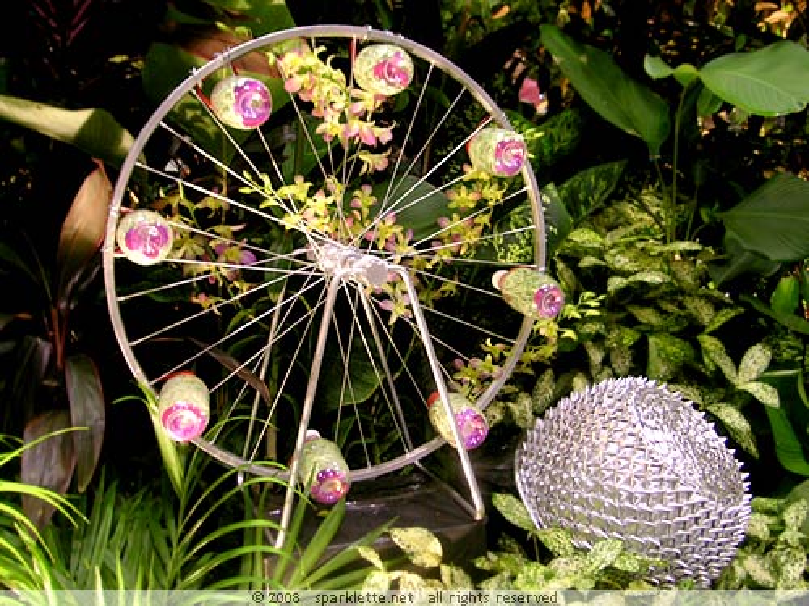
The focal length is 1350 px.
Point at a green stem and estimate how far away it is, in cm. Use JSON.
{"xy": [675, 165], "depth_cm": 208.6}
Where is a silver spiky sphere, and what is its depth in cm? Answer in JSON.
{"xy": [636, 477], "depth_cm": 155.9}
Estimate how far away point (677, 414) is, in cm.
162.6
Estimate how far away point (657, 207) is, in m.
2.132
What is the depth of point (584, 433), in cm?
160.3
